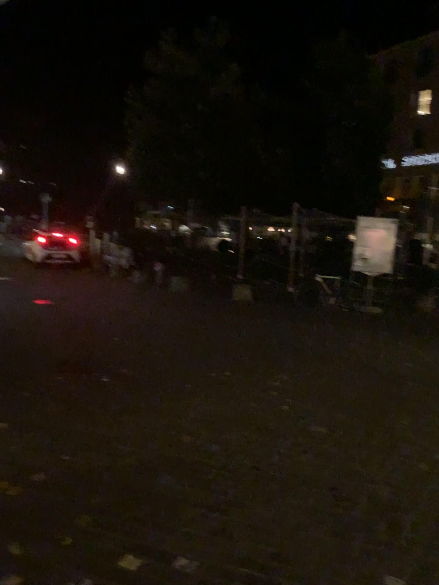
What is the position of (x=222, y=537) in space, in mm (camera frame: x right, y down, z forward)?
(17, 1347, 2617)

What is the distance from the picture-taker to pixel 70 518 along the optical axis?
270 centimetres

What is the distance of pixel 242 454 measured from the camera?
143 inches

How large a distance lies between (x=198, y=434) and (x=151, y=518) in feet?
4.21

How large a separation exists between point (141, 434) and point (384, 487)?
1864 millimetres

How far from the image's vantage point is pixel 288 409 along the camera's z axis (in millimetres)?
4680

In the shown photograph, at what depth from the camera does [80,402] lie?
462 centimetres

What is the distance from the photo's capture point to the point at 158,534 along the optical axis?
2.60m

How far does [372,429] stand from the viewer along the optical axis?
4.23 metres

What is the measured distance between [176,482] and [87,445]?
87 cm

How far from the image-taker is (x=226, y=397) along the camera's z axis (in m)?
4.98

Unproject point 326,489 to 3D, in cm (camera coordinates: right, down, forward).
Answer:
(70, 132, 316)

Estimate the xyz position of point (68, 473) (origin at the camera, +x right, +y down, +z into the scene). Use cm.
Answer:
(-99, 124, 323)

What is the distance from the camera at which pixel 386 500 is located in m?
3.07

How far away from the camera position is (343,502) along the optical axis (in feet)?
9.87
